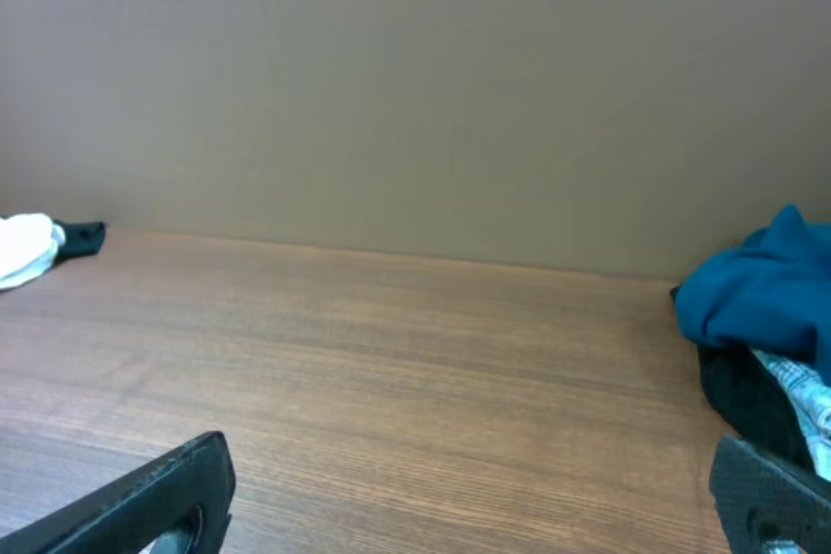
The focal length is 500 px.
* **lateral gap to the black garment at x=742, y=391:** 193 millimeters to the right
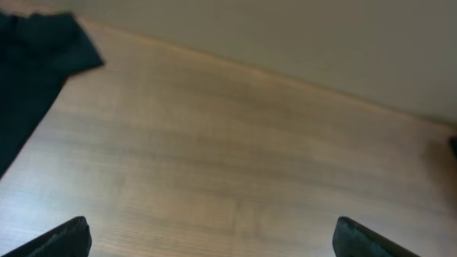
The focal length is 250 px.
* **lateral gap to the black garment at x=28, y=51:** 280 millimeters to the left
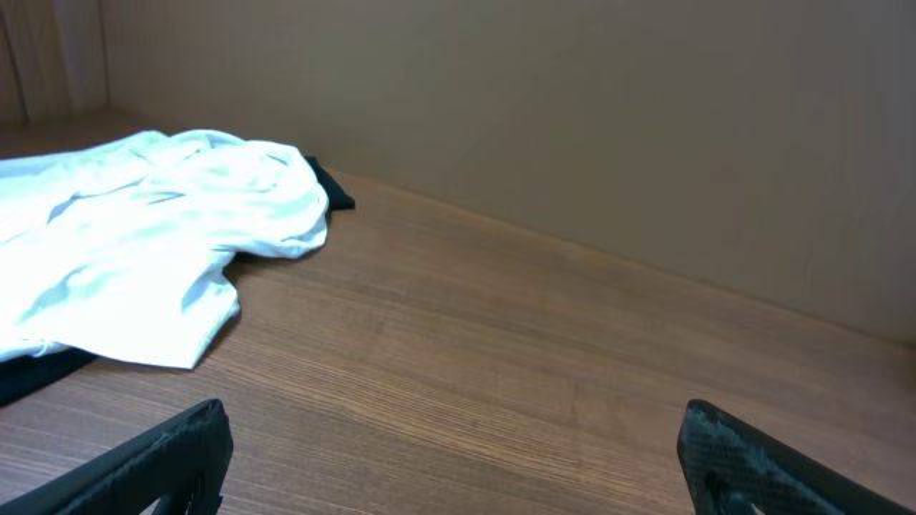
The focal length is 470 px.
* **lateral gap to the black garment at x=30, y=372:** 241 millimeters to the left
